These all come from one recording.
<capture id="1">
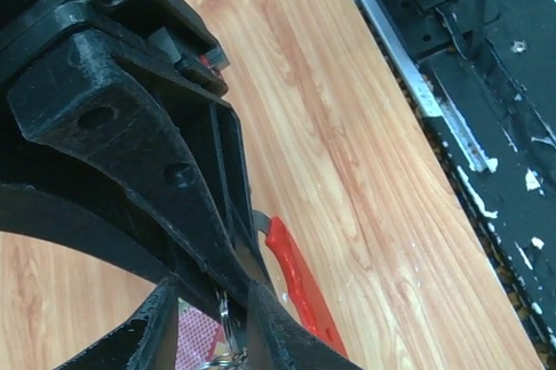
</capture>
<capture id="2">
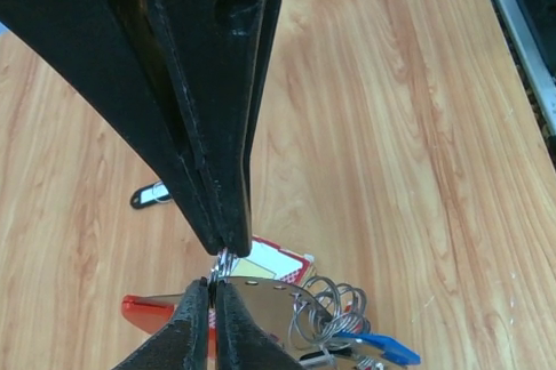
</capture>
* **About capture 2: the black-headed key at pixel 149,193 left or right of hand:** left
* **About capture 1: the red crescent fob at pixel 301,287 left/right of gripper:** right
